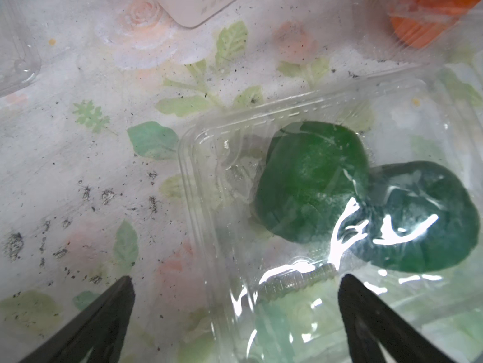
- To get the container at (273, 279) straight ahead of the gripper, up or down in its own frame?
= down
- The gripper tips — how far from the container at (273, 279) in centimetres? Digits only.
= 6.9
